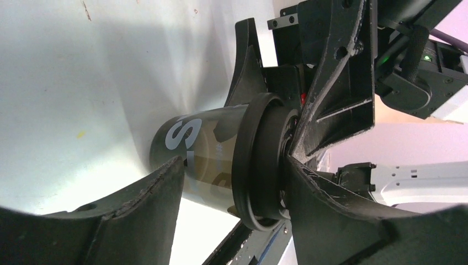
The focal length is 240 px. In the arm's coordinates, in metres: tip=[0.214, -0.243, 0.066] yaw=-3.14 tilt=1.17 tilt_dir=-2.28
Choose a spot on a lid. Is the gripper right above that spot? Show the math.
Lid: at (260, 160)
Where the gripper would land: (159, 150)
Error right in the image ≈ -0.018 m, after correcting for the viewing angle (in raw pixels, the point is right of the landing spot)
Error up in the image ≈ 0.008 m, after correcting for the viewing angle (in raw pixels, the point is below the landing spot)
Image right, in the arm's axes = (cos(yaw), sin(yaw)) = (cos(-3.14), sin(-3.14)) = (-1.000, -0.002)
Image up, in the arm's axes = (-sin(yaw), cos(yaw)) = (0.002, -1.000)
Move = error right × image right + error up × image up = -0.018 × (-1.000, -0.002) + 0.008 × (0.002, -1.000) = (0.018, -0.008) m
New position = tip + move = (0.214, -0.243) + (0.018, -0.008) = (0.232, -0.251) m
Length of the move = √(0.018² + (-0.008)²) = 0.01970 m
Lined up (within 0.02 m)? 0.01970 < 0.02, so yes
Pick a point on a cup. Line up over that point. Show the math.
Cup: at (203, 154)
Where the gripper would land: (159, 150)
Error right in the image ≈ -0.022 m, after correcting for the viewing angle (in raw pixels, the point is right of the landing spot)
Error up in the image ≈ 0.008 m
Image right, in the arm's axes = (cos(yaw), sin(yaw)) = (cos(-3.14), sin(-3.14)) = (-1.000, -0.002)
Image up, in the arm's axes = (-sin(yaw), cos(yaw)) = (0.002, -1.000)
Move = error right × image right + error up × image up = -0.022 × (-1.000, -0.002) + 0.008 × (0.002, -1.000) = (0.022, -0.008) m
New position = tip + move = (0.214, -0.243) + (0.022, -0.008) = (0.236, -0.251) m
Length of the move = √(0.022² + (-0.008)²) = 0.023 m
Already lined up (within 0.02 m)? 0.023 ≥ 0.02, so no
